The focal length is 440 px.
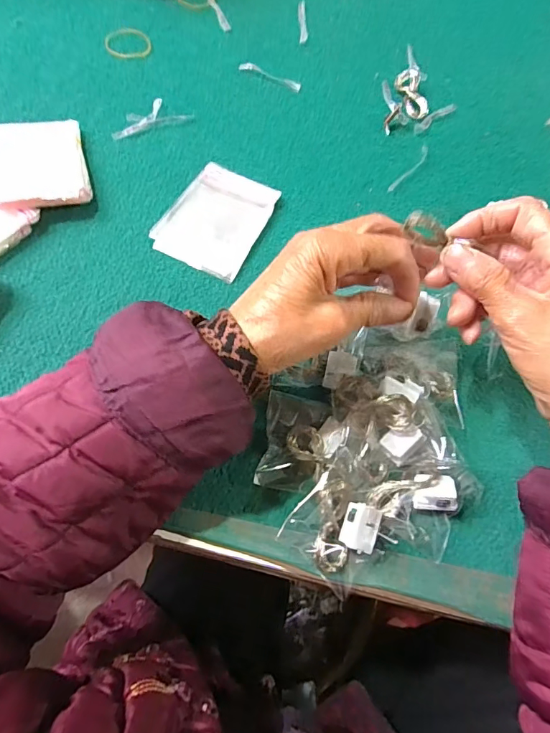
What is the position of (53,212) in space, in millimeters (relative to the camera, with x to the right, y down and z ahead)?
(-182, -126, 358)

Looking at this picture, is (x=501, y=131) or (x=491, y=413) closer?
(x=491, y=413)

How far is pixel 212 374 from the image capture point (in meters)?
0.223

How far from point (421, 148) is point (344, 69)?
0.403ft

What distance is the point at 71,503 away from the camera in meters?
0.222

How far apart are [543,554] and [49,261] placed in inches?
15.44

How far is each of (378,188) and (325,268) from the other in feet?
0.684

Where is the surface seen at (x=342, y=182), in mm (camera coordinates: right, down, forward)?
(61, -166, 393)

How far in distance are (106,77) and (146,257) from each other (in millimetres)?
217

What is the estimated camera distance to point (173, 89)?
0.424 meters

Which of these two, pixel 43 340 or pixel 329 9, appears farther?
pixel 329 9

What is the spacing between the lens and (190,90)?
1.397 feet

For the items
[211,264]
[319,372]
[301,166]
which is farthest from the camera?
[301,166]

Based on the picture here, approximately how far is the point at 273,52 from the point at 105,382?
409mm

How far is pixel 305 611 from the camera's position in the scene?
645 millimetres

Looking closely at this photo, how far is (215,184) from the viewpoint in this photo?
381 millimetres

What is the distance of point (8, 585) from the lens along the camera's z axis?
22.4cm

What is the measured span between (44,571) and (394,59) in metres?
0.540

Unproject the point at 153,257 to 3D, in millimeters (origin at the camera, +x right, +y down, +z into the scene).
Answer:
(-98, -89, 353)

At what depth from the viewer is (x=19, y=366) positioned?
314mm

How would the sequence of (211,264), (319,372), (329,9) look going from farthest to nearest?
(329,9)
(211,264)
(319,372)

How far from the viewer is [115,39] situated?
44.1 cm

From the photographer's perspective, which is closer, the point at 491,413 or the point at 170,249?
the point at 491,413
